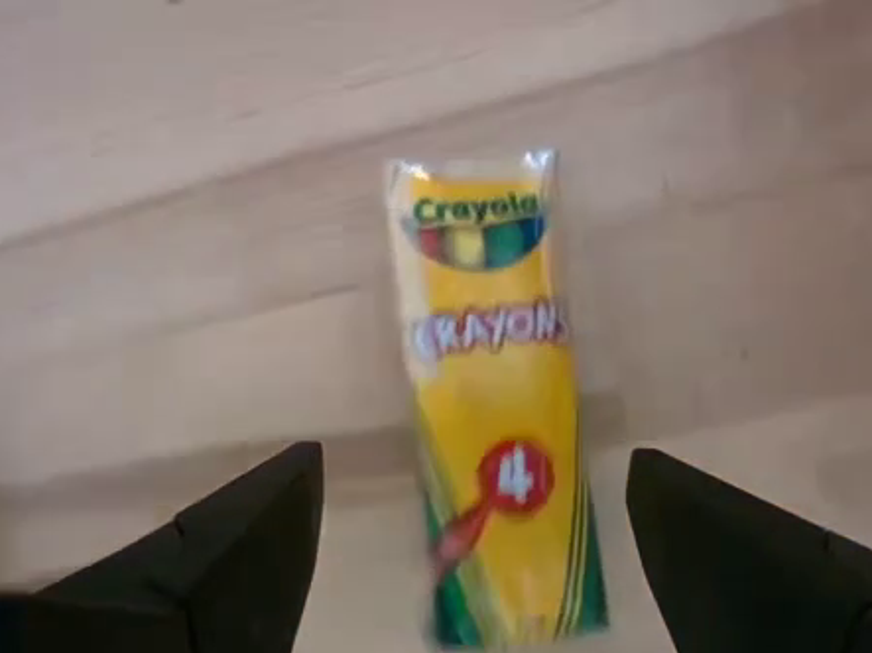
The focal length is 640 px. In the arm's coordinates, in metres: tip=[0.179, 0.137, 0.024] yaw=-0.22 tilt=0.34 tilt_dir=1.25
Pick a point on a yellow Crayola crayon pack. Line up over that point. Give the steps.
Yellow Crayola crayon pack: pixel (495, 394)
Where the gripper would land: (461, 458)
Gap right in the image ≈ 0.006 m
Gap up in the image ≈ 0.013 m
Image right, in the arm's axes = (cos(yaw), sin(yaw)) = (cos(-0.22), sin(-0.22)) = (0.976, -0.218)
Image up, in the arm's axes = (-sin(yaw), cos(yaw)) = (0.218, 0.976)
Move = gap right × image right + gap up × image up = 0.006 × (0.976, -0.218) + 0.013 × (0.218, 0.976) = (0.009, 0.011) m
Target = tip + move = (0.179, 0.137) + (0.009, 0.011) = (0.188, 0.148) m
Distance to move = √(0.009² + 0.011²) = 0.014 m
Lined up to begin with (within 0.02 m)? 0.014 < 0.02, so yes
